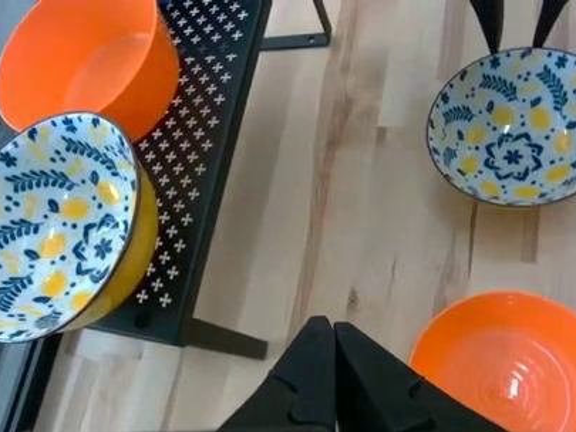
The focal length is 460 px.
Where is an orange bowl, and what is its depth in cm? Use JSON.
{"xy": [511, 353], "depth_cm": 31.0}
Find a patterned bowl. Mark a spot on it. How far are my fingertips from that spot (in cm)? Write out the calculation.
Where the fingertips would meet: pixel (338, 339), depth ≈ 11.0 cm
Patterned bowl: pixel (526, 120), depth ≈ 34.0 cm
Ahead = object depth − fingertip depth = 34.0 − 11.0 = 23.0 cm
Right of the fingertips ≈ 16.1 cm
Down from the fingertips ≈ -12.3 cm
Total distance = √(ahead² + right² + down²) = √(23.0² + 16.1² + (-12.3)²) = 30.7 cm
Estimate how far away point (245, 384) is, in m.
0.372
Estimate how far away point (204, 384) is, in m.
0.383
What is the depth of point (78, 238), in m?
0.274
